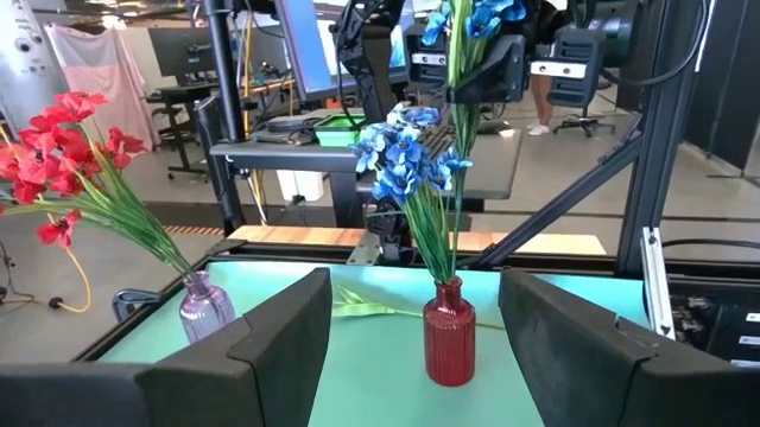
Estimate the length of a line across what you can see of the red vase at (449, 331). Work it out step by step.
Real size ≈ 5.5 cm
Edges: (424, 333), (474, 330)
Apparent size = √((474 - 424)² + (333 - 330)²) = 50 px
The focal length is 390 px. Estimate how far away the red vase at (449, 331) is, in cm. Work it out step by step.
Depth = focal length · real size / apparent size = 390 · 5.5 / 50 = 42.9 cm
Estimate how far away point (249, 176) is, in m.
1.17
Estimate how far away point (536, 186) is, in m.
3.08
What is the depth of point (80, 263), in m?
2.59
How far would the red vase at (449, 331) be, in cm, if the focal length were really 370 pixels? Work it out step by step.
Depth = focal length · real size / apparent size = 370 · 5.5 / 50 = 40.7 cm
